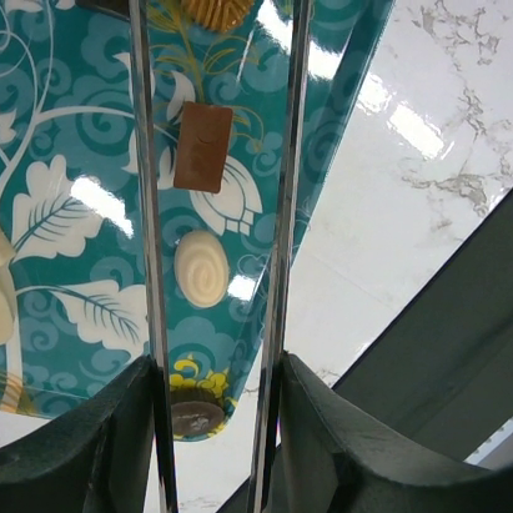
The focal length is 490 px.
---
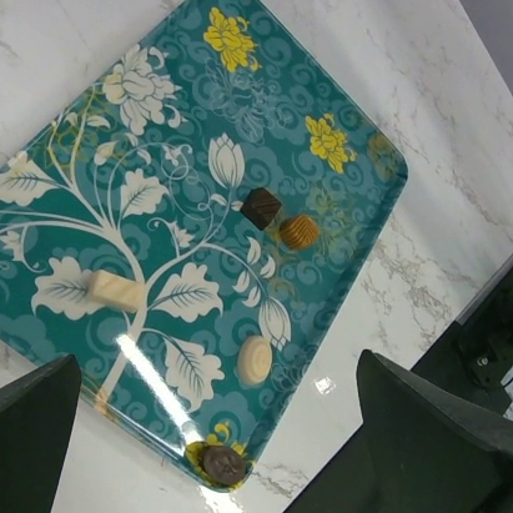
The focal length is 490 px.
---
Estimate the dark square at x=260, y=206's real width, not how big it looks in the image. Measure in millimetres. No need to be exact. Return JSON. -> {"value_mm": 29}
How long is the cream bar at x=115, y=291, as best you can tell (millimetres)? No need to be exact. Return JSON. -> {"value_mm": 38}
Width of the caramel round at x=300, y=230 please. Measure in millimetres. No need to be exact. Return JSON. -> {"value_mm": 32}
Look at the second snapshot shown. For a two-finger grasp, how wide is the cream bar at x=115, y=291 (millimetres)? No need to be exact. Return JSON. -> {"value_mm": 21}
